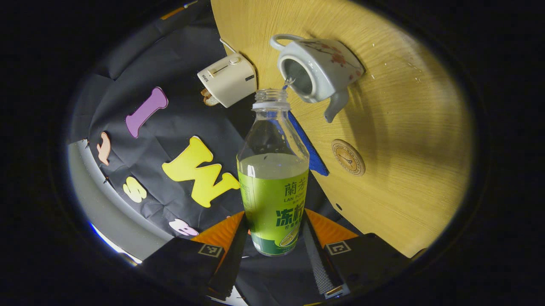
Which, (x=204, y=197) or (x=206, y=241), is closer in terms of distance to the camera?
(x=206, y=241)

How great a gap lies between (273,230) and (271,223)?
0.011 metres

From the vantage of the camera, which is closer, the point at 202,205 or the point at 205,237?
the point at 205,237

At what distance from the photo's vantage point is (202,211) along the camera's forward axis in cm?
64.1

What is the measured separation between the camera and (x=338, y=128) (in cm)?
22.2

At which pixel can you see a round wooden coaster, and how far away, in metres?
(348, 157), 0.260 metres

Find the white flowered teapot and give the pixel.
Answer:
[317, 70]

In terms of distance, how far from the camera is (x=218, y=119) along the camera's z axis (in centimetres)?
52.4

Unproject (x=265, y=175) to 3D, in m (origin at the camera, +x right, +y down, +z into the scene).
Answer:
(-0.004, 0.015, 0.091)

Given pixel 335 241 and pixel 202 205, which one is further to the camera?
pixel 202 205

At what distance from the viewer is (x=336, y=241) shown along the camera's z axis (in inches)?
2.80

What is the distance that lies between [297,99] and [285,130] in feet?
0.750

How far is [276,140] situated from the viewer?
0.314ft

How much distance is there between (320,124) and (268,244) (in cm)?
26.6

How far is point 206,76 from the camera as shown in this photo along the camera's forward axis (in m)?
0.272

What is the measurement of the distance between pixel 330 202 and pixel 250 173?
0.839 metres

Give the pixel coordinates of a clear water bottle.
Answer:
(272, 178)

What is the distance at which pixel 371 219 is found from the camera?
1.022 feet

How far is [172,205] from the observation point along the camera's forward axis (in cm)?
60.7

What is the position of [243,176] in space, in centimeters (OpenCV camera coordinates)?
(-2.1, 1.7, 10.0)
